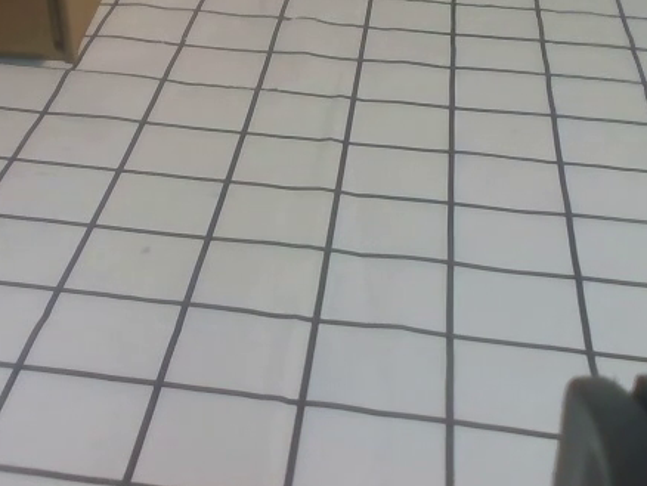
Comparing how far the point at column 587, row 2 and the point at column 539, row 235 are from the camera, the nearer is the point at column 539, row 235.
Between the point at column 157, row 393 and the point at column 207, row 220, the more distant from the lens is the point at column 207, row 220.
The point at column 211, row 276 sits 33.0 cm from the camera.
